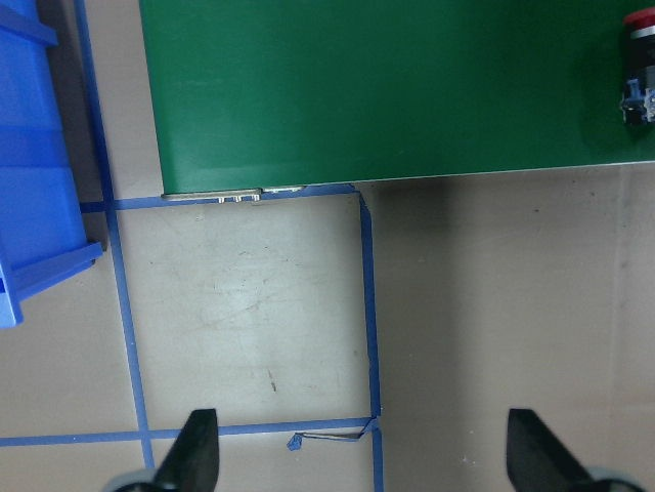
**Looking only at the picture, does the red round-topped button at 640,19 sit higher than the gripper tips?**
Yes.

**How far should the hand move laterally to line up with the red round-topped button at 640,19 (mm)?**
Approximately 213 mm right.

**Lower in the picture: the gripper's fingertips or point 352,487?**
In the picture, point 352,487 appears lower than the gripper's fingertips.

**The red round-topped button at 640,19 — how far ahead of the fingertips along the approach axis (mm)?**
Still 211 mm.

